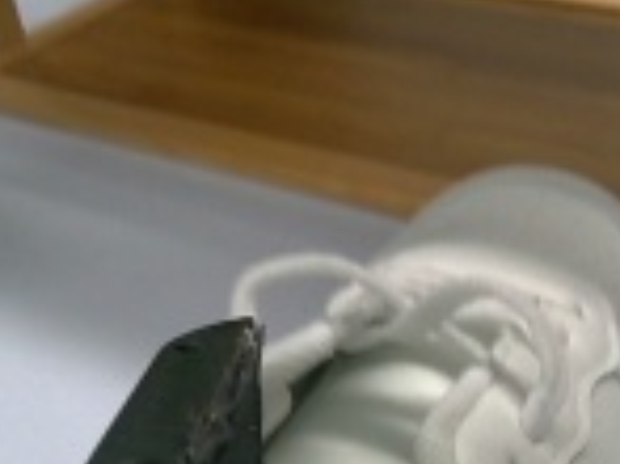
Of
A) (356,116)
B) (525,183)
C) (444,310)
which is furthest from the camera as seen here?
(356,116)

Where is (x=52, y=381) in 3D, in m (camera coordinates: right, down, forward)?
(-0.084, 0.050, 0.305)

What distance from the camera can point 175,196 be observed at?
0.39 meters

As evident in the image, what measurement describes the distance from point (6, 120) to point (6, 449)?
22.4cm

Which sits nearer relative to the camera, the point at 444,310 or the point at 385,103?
the point at 444,310

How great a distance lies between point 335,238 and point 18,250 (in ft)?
0.41

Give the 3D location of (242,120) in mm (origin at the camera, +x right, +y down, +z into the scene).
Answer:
(-30, -50, 430)

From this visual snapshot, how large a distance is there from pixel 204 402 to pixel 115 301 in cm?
26.0

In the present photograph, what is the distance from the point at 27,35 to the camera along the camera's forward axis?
1.698ft

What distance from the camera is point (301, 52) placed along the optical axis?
18.97 inches

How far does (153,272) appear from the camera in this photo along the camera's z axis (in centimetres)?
34.9

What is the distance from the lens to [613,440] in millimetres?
169

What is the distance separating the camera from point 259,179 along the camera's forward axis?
392mm

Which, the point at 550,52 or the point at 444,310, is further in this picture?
the point at 550,52

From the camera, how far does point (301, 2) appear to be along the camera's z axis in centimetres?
53.7

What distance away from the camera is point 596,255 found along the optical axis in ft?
0.74
